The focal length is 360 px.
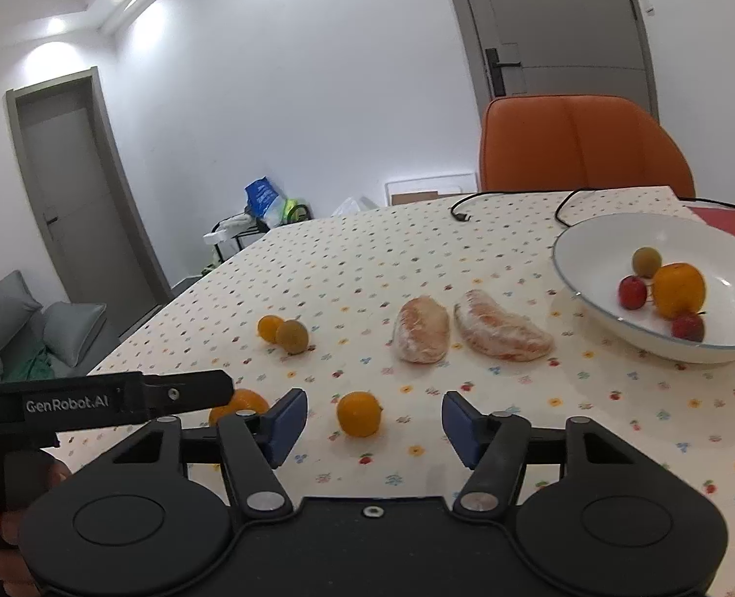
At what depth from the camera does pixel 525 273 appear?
0.303m

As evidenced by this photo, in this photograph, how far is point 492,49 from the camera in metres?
1.297

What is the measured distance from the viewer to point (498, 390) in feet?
0.650

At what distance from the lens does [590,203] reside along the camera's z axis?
41.6 centimetres

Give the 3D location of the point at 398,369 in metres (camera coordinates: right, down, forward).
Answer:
(0.021, 0.047, 0.236)

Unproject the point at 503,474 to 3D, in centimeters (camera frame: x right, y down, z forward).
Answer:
(2.7, 3.5, 6.3)

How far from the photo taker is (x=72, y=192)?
6.120 feet

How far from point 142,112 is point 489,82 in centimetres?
236.7

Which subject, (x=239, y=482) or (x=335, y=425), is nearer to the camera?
(x=239, y=482)

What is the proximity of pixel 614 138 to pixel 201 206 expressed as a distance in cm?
246.2

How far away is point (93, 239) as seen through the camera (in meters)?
2.071

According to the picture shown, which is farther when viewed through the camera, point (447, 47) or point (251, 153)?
point (251, 153)

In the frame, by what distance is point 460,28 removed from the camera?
4.223ft

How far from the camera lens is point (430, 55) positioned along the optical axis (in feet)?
4.657

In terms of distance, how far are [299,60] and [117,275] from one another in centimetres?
198.6

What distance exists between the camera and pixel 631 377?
6.75 inches

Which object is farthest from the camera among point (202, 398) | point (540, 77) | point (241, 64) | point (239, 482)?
point (241, 64)

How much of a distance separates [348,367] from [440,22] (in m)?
1.740

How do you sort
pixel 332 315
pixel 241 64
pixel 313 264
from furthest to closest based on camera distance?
pixel 241 64 → pixel 313 264 → pixel 332 315

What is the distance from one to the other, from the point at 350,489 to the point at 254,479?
0.385 feet

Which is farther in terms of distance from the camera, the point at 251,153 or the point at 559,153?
the point at 251,153

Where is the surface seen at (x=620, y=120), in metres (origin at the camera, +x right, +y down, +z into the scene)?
(0.511, -0.368, 0.542)

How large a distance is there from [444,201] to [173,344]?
435 millimetres
